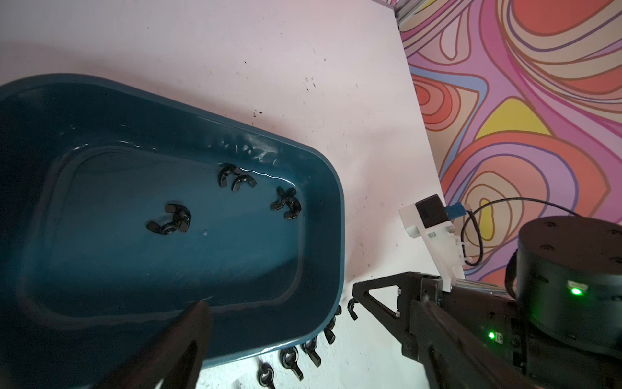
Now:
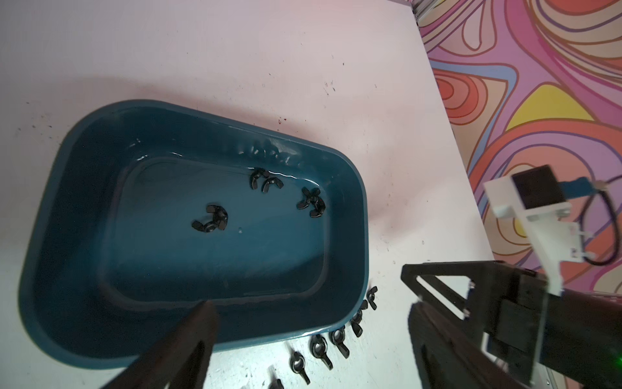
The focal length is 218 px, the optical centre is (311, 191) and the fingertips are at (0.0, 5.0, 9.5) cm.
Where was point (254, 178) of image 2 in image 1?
[223, 175]
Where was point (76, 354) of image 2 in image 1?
out of view
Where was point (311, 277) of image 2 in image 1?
[284, 283]
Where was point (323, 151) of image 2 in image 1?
[301, 149]
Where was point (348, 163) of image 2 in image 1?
[326, 164]
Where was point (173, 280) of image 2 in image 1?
[120, 290]
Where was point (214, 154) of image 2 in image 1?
[176, 145]
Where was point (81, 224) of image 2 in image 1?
out of view
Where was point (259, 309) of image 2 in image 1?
[225, 320]
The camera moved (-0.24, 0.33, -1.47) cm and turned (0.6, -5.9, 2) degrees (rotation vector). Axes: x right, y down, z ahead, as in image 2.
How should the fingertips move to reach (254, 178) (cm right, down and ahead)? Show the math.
Same point in image 1: (223, 175)
Lens distortion: small
With the camera's turn undone = (223, 175) rotated by (-0.6, 5.9, -2) degrees = (248, 180)
Disparity in x = 248 − 254 = -6 px, too small to triangulate
Estimated depth ≈ 24.7 cm
Right of the camera = (x − centre x) × depth / focal length = (254 − 311) × 24.7 / 218 = -6.5 cm
Down from the camera = (y − centre y) × depth / focal length = (178 − 191) × 24.7 / 218 = -1.5 cm
From the fingertips = (right, down, depth) − fingertips = (-6.5, -1.5, 24.7) − (0.0, 5.0, 9.5) = (-6.5, -6.5, 15.2) cm
If I closed now, would that point be between the fingertips? no
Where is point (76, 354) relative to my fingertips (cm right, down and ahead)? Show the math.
Same point in image 1: out of view, so can't triangulate
Estimated depth ≈ 12.0 cm
Right of the camera ≈ -13.1 cm
Down from the camera ≈ 8.4 cm
From the fingertips = (right, down, depth) − fingertips = (-13.1, 8.4, 12.0) − (0.0, 5.0, 9.5) = (-13.1, 3.4, 2.5) cm
If I closed now, would that point be between the fingertips? no
